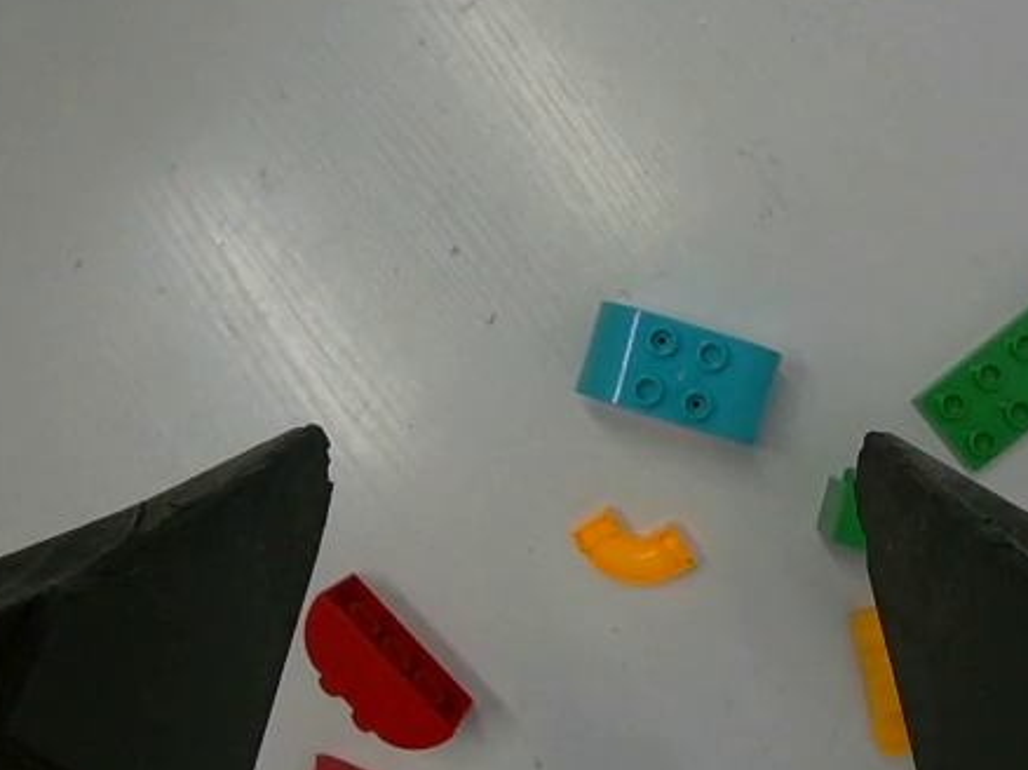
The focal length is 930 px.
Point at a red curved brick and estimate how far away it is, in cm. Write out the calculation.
Position in the image: (390, 663)
Endpoints: (345, 703), (414, 639)
Size in pixels = √((414 − 345)² + (703 − 639)²) = 94 px
Real size ≈ 3.1 cm
Distance from the camera = focal length × real size / size in pixels = 930 × 3.1 / 94 = 30.7 cm
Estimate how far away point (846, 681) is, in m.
0.319
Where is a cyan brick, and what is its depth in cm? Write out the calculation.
Position in the image: (677, 372)
Endpoints: (587, 345), (769, 400)
Size in pixels = √((769 − 587)² + (400 − 345)²) = 190 px
Real size ≈ 6.1 cm
Distance from the camera = focal length × real size / size in pixels = 930 × 6.1 / 190 = 29.9 cm
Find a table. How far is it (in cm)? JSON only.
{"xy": [203, 62], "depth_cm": 34.1}
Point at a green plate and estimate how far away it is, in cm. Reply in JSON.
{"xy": [1012, 379], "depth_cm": 31.4}
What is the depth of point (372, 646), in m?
0.298
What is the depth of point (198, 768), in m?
0.107
